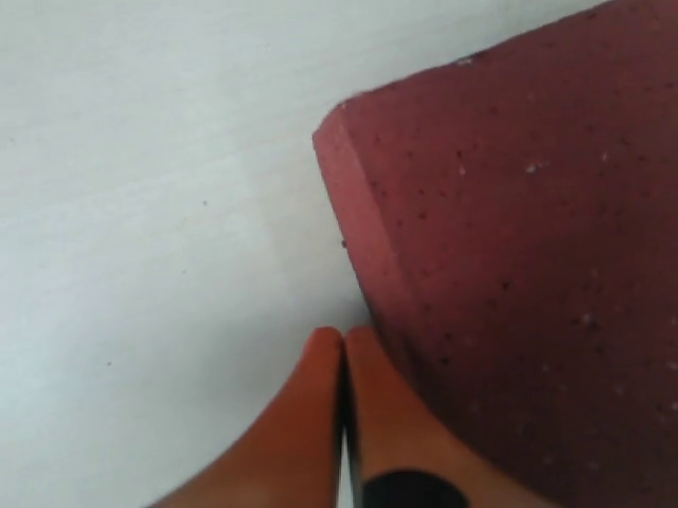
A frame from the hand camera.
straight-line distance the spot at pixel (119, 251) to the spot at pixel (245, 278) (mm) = 33
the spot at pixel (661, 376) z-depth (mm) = 104
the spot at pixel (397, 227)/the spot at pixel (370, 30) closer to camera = spot at pixel (397, 227)
